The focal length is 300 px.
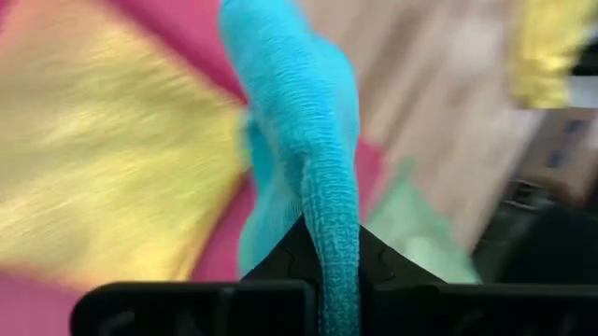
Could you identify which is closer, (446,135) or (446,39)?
(446,39)

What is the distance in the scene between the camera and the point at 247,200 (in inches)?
10.06

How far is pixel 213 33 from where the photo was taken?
0.693ft

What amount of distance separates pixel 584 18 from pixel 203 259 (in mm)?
695

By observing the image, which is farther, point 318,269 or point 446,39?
point 446,39

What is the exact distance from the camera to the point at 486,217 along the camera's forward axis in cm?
55.9

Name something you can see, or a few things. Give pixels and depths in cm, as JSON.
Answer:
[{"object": "yellow towel", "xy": [113, 188], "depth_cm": 18.4}]

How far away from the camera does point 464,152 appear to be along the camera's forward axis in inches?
17.84

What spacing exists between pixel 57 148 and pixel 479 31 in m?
0.472

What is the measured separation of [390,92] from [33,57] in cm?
29.5

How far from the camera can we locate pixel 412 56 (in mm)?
336

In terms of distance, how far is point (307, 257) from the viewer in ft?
0.223

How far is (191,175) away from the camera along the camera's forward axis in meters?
0.211

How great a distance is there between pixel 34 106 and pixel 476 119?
0.499 meters

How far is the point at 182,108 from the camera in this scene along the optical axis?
0.198m

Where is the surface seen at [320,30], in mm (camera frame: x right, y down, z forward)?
(16, -121, 260)

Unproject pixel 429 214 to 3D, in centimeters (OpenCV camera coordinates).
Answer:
(18.6, 6.4, 43.8)

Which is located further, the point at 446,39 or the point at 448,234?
the point at 448,234
